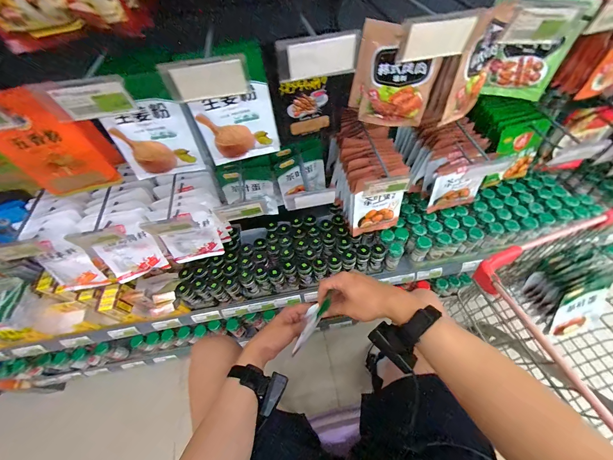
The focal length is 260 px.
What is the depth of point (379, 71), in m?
0.434
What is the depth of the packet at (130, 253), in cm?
59.8
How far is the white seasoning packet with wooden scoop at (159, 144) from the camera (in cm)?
45.9
